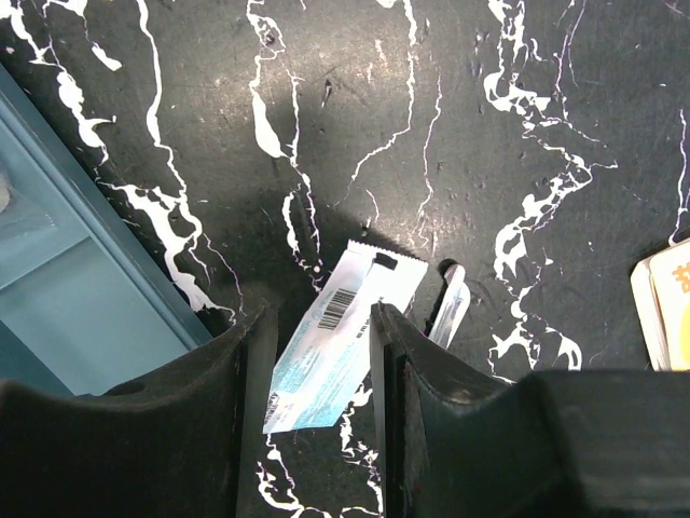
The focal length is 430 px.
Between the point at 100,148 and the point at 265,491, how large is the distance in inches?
7.57

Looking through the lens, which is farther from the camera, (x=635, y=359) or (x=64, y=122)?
(x=635, y=359)

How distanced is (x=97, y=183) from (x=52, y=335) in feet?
0.242

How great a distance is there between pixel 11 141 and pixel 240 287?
10.5cm

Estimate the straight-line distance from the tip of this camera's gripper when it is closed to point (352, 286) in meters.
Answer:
0.026

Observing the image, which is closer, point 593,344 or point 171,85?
point 171,85

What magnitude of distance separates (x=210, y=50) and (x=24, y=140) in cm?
7.3

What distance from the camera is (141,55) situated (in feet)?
0.525

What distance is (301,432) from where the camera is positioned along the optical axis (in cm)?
22.3

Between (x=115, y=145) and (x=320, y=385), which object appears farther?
(x=320, y=385)

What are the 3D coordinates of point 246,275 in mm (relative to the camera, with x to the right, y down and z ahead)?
(-45, 6, 193)

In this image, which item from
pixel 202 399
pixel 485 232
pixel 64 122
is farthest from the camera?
pixel 485 232

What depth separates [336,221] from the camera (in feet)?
0.621

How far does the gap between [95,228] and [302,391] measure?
0.347 feet

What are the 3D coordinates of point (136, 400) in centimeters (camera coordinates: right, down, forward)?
(-3.1, 2.1, 6.3)

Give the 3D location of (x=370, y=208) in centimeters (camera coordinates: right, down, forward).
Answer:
(1.1, -2.4, 18.9)

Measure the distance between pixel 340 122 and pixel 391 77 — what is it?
0.028m

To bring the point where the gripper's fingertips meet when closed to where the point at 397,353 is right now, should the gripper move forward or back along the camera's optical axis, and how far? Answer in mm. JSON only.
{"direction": "back", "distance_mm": 54}

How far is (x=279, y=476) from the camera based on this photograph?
23.1 cm

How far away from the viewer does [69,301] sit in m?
0.186

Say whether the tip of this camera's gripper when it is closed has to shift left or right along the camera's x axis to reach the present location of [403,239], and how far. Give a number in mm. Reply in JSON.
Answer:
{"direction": "right", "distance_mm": 35}

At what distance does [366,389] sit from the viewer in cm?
21.9

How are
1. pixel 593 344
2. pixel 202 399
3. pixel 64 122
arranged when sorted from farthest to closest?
pixel 593 344
pixel 64 122
pixel 202 399

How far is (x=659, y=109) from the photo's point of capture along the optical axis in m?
0.190

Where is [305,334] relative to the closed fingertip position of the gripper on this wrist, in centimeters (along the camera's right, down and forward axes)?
(-0.8, 1.2, 2.2)

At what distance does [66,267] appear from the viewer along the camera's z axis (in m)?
0.181

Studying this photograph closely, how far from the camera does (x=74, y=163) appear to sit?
164 mm
